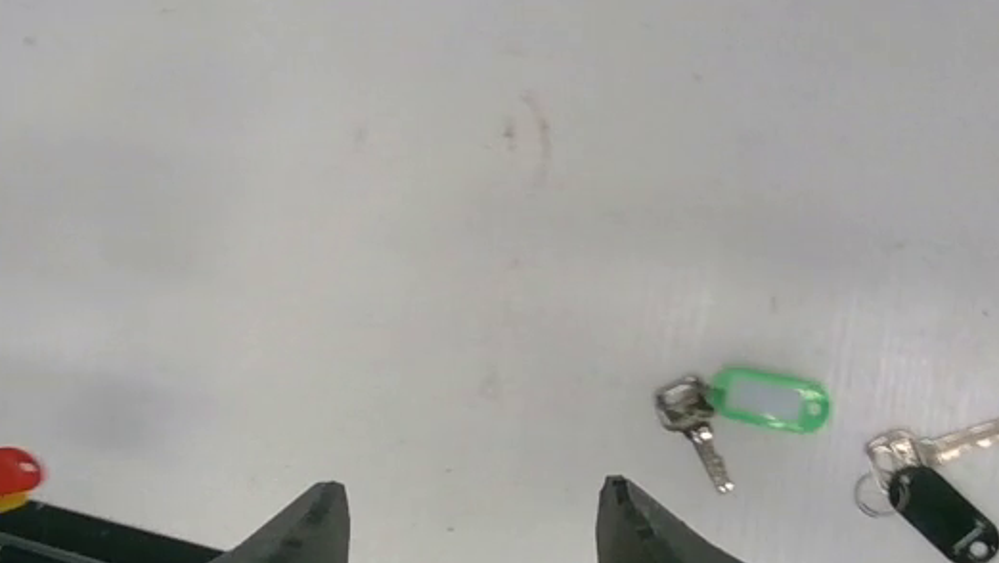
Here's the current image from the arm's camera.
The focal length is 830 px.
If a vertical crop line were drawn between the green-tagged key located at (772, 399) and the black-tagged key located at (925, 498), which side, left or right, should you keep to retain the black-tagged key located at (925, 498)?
Right.

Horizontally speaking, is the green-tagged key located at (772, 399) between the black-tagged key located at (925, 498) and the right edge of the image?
No.

